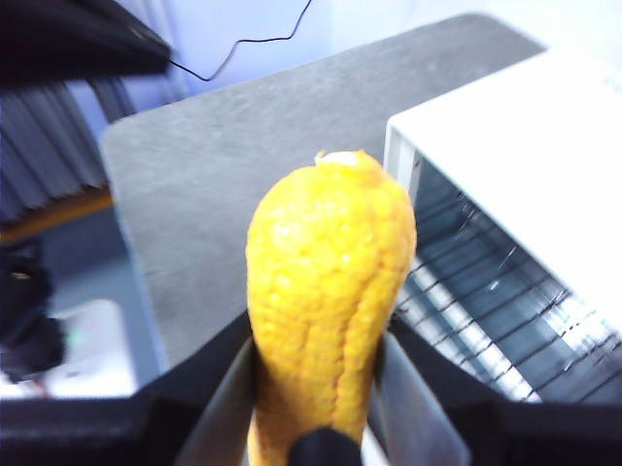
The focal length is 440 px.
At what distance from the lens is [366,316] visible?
9.6 centimetres

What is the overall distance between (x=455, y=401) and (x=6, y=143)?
168.6cm

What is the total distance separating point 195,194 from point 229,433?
541mm

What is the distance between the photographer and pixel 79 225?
5.323ft

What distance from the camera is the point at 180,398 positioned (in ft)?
0.259

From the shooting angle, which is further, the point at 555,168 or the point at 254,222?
the point at 555,168

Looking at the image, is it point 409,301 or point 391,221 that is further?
point 409,301

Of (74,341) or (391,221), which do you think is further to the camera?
(74,341)

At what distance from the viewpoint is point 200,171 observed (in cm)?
63.4

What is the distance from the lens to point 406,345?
103 millimetres

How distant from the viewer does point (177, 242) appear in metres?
0.551

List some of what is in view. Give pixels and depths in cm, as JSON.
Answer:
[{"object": "grey table", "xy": [214, 147], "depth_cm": 66.8}, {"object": "corn", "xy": [328, 302], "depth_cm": 9.1}]

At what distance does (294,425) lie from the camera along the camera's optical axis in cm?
10.7

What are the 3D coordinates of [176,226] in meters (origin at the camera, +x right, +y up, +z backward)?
(-0.184, 0.006, -0.568)

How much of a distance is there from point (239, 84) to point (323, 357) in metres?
0.750

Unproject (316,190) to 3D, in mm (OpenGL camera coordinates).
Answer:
(-1, 9, -91)

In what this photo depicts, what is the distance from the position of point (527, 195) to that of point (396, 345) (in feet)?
0.816

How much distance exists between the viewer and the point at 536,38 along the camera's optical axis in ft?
2.635
